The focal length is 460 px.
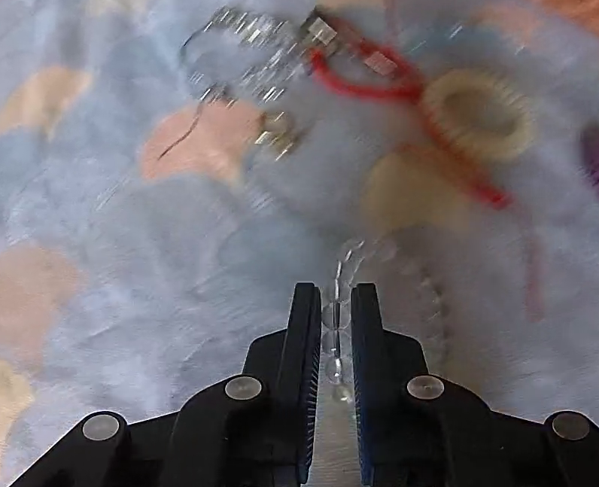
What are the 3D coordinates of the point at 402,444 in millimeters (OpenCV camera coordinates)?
(16, 33, 69)

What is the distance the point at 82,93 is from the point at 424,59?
176 millimetres

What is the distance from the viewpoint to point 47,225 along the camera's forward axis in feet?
0.554

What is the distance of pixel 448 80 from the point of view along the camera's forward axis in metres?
0.214

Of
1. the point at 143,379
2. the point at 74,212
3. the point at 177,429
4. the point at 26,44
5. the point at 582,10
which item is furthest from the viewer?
the point at 582,10

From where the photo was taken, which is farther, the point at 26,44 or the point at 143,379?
the point at 26,44

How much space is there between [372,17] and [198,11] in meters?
0.100

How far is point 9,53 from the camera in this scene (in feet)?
0.714

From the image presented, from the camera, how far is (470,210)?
0.584 ft

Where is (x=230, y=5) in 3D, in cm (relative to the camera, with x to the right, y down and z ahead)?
(-4.2, -13.4, 23.9)

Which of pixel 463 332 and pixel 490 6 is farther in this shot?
pixel 490 6

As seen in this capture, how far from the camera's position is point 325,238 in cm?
17.1

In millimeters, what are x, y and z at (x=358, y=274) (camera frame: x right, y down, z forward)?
(21, 11, 164)

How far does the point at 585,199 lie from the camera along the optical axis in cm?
18.1

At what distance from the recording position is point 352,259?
0.167m

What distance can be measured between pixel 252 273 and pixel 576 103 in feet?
0.631

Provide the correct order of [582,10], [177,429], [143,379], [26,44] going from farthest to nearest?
[582,10] → [26,44] → [143,379] → [177,429]

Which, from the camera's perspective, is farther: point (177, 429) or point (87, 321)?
point (87, 321)

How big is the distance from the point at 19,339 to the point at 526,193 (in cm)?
21.1

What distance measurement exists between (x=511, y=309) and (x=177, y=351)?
11.8cm

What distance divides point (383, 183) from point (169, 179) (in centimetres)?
8.6

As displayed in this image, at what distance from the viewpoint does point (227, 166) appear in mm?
185

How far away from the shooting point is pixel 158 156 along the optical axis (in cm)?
18.6
